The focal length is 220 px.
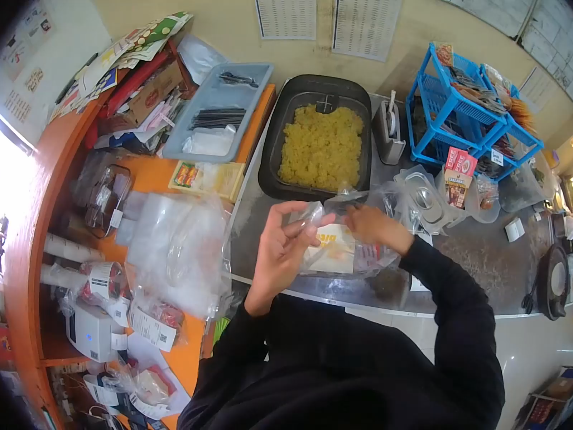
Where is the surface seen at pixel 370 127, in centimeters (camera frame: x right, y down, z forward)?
(28.0, -29.7, 67.1)

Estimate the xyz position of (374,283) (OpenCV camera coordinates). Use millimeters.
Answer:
(234, 186, 542)

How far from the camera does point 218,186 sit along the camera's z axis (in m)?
0.655

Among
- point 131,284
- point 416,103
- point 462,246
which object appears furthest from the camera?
point 416,103

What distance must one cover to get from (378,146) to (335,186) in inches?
9.20

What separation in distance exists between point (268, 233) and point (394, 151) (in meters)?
0.508

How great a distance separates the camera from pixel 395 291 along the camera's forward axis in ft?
1.729

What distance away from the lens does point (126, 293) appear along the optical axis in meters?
0.549

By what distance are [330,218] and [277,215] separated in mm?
73

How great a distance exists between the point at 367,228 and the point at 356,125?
429mm

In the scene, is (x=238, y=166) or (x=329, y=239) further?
(x=238, y=166)

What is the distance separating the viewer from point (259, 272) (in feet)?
0.927

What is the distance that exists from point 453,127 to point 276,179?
0.591 meters

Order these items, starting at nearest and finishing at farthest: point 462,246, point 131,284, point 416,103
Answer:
point 131,284, point 462,246, point 416,103

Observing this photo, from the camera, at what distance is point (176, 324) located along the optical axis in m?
0.511

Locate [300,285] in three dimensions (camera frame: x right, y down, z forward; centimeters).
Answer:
(3.6, 19.0, 57.6)

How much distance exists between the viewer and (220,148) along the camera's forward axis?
66.5cm

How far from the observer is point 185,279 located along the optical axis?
0.571 meters

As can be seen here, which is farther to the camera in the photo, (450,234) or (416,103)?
(416,103)

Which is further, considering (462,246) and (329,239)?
(462,246)

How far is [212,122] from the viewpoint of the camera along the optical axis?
2.300 ft

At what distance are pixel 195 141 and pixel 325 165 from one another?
457 mm

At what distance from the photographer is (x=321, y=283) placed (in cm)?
56.7
